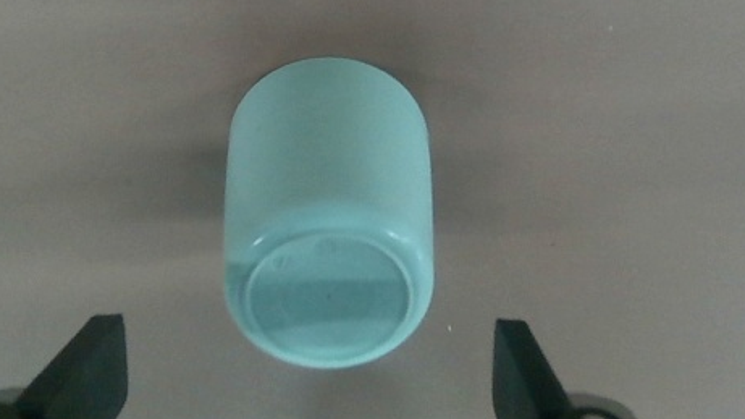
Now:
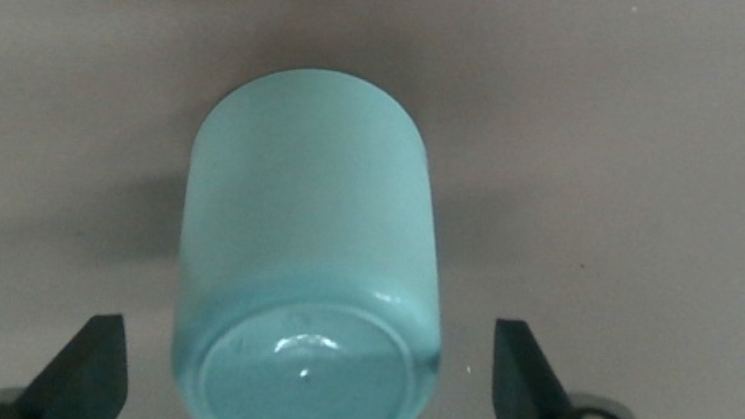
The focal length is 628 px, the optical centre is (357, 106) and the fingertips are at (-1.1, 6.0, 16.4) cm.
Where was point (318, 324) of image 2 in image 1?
[341, 250]
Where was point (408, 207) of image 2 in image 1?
[412, 172]
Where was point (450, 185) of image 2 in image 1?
[446, 161]
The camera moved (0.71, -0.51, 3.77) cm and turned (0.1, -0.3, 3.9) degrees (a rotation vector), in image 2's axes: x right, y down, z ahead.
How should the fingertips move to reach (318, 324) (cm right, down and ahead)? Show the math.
In image 1: (341, 250)
Lens distortion: small
Corrected for the turn = (341, 250) rotated by (-0.1, 0.3, -3.9) degrees = (354, 252)
Disparity in y = 252 - 324 = -72 px
Pixels from centre = 252 - 106 = 146 px
Depth = (focal length × move down - pixels from centre × move ahead) / disparity = (628 × (-0.51) - 146 × 3.77) / (-72) = (-320.28 - 550.42) / (-72) = -870.7 / (-72) = 12.1 cm
Right of the camera = (x - centre x) × depth / focal length = (318 - 357) × 12.1 / 628 = -0.8 cm
Down from the camera = (y - centre y) × depth / focal length = (324 - 106) × 12.1 / 628 = 4.2 cm
From the fingertips = (right, down, depth) - fingertips = (-0.8, 4.2, 12.1) - (-1.1, 6.0, 16.4) = (0.3, -1.8, -4.3) cm
Between the fingers? no
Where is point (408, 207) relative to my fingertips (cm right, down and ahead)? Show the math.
In image 1: (412, 172)
Lens distortion: small
Corrected for the turn = (412, 172) rotated by (-0.1, 0.3, -3.9) degrees = (420, 169)
Disparity in y = 169 - 207 = -38 px
Pixels from centre = 169 - 106 = 63 px
Depth = (focal length × move down - pixels from centre × move ahead) / disparity = (628 × (-0.51) - 63 × 3.77) / (-38) = (-320.28 - 237.51) / (-38) = -557.79 / (-38) = 14.7 cm
Right of the camera = (x - centre x) × depth / focal length = (408 - 357) × 14.7 / 628 = 1.2 cm
Down from the camera = (y - centre y) × depth / focal length = (207 - 106) × 14.7 / 628 = 2.4 cm
From the fingertips = (right, down, depth) - fingertips = (1.2, 2.4, 14.7) - (-1.1, 6.0, 16.4) = (2.3, -3.6, -1.7) cm
Between the fingers? no
